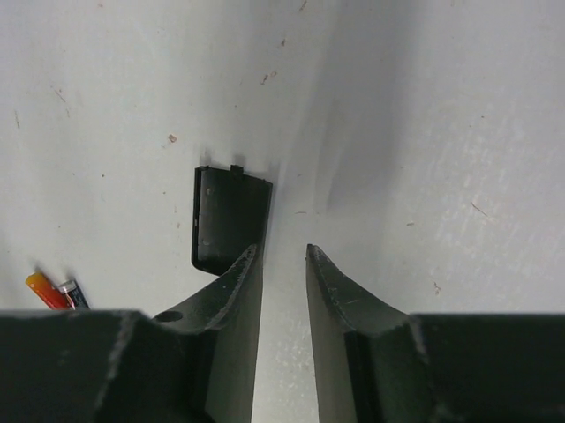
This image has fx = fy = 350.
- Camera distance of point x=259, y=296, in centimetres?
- Point x=259, y=296 sits about 13.2cm away.
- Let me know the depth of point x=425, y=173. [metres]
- About 0.141m from the camera.
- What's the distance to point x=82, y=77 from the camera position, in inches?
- Its depth is about 6.9in.
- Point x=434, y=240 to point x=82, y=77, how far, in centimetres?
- Close to 18.9cm.
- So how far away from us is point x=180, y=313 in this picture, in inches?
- 3.0in or so.
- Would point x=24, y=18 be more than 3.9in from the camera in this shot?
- yes
